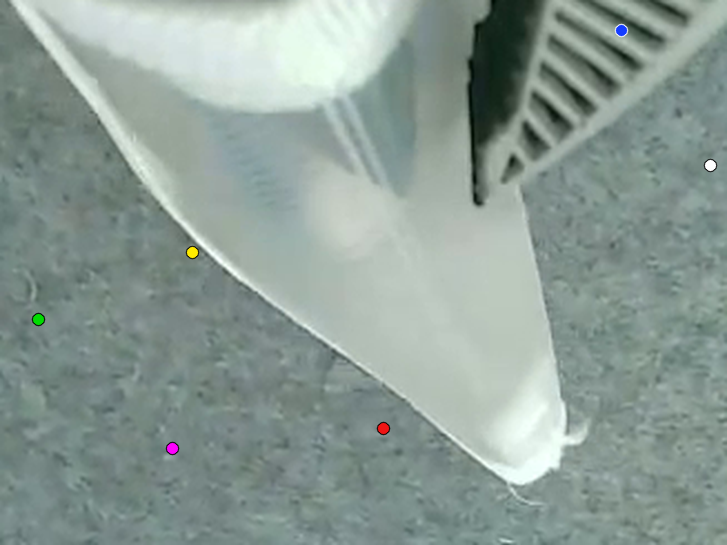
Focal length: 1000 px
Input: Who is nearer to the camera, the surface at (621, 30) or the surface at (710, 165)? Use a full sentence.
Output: For the surface at (621, 30) versus the surface at (710, 165), closer to the camera is the surface at (621, 30).
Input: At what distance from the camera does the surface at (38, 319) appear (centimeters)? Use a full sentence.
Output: The range from the camera to the surface at (38, 319) is 32.0 cm.
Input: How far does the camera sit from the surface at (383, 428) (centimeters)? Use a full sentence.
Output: The camera's distance to the surface at (383, 428) comes out to 31.9 cm.
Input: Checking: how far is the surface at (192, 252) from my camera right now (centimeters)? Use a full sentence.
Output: The estimated depth of the surface at (192, 252) from the camera is 30.1 cm.
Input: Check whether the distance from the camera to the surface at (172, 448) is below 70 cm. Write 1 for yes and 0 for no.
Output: 1
